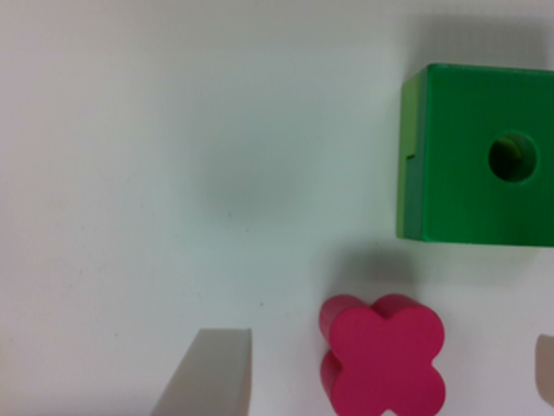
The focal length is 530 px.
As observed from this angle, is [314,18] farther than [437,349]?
Yes

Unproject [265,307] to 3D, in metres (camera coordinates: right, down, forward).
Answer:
(-0.005, 0.039, 0.204)

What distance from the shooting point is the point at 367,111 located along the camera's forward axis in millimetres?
206

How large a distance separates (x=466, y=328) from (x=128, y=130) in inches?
5.92

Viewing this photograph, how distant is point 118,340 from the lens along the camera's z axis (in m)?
0.200

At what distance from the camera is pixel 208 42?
201 millimetres

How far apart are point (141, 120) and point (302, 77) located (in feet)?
0.207

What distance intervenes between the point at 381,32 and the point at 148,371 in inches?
6.18

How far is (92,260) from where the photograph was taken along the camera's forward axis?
19.9cm

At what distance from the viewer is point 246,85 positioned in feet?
0.664

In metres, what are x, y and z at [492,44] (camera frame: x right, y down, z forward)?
(0.084, -0.063, 0.209)

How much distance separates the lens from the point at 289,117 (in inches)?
8.01

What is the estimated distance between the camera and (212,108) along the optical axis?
0.661 feet

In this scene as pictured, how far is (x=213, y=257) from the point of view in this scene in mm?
202

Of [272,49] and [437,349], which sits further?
[272,49]

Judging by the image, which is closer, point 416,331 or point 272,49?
point 416,331

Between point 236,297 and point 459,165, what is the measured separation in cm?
9.4

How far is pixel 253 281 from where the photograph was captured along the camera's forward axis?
203 mm

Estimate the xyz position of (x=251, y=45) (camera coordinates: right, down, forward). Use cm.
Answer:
(-1.0, -6.1, 20.3)

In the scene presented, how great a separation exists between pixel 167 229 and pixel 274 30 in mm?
86

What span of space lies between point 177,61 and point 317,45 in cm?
5.4
